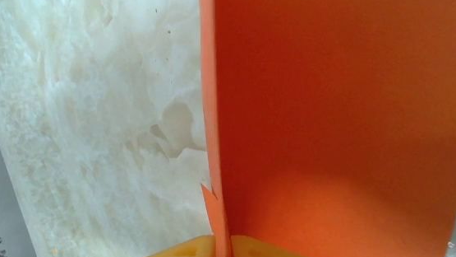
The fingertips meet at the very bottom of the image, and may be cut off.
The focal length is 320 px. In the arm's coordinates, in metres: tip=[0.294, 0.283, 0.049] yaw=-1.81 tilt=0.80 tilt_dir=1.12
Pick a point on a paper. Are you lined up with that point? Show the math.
Paper: at (345, 108)
Where the gripper would land if it went straight down: (290, 206)
Gap right in the picture ~ 0.016 m
Gap up in the picture ~ 0.039 m
Picture right, in the arm's axes = (cos(yaw), sin(yaw)) = (cos(-1.81), sin(-1.81)) = (-0.237, -0.972)
Picture up, in the arm's axes = (-sin(yaw), cos(yaw)) = (0.972, -0.237)
Move = gap right * picture right + gap up * picture up = 0.016 * (-0.237, -0.972) + 0.039 * (0.972, -0.237) = (0.034, -0.025) m
Goal = tip + move = (0.294, 0.283) + (0.034, -0.025) = (0.328, 0.258) m
Distance to move = sqrt(0.034**2 + (-0.025)**2) = 0.042 m
Lined up (within 0.02 m)? 0.042 >= 0.02, so no
